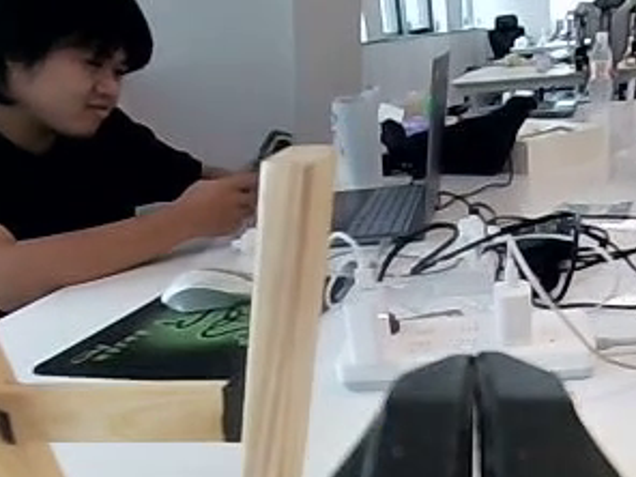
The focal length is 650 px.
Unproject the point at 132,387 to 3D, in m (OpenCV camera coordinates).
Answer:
(-0.073, 0.060, 0.275)

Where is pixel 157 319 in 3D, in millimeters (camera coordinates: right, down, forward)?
(-179, 95, 798)

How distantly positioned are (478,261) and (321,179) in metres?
0.574

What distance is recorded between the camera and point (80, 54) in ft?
3.652

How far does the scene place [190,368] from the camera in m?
0.653

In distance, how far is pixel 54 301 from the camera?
0.925 m

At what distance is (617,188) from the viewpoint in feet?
3.445

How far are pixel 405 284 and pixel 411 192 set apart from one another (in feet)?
1.527

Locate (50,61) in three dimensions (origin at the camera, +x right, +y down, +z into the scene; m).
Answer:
(-0.371, -0.244, 1.103)

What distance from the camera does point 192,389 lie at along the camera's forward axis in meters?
0.269

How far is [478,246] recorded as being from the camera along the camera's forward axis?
78.2 centimetres

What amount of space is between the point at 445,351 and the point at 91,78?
805 millimetres

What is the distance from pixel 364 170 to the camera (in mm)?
1319

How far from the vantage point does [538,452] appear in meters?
0.066

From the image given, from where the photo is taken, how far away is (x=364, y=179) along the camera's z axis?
1.322 m
